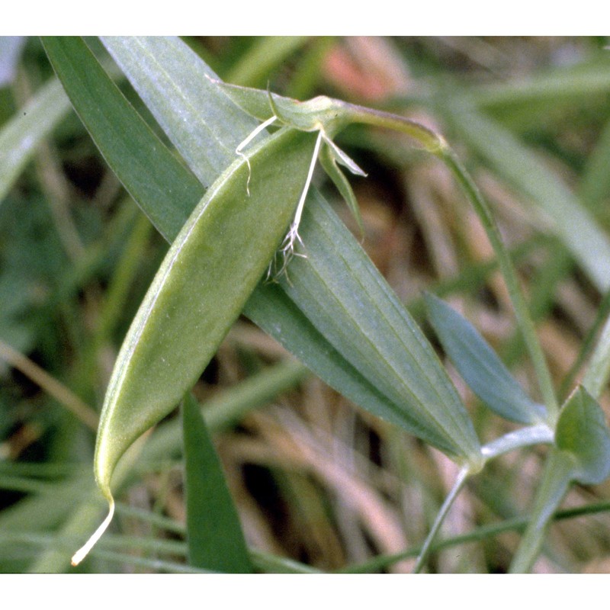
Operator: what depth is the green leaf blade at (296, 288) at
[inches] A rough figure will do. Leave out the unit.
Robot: 4
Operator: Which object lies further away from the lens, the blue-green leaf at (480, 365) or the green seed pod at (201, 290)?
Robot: blue-green leaf
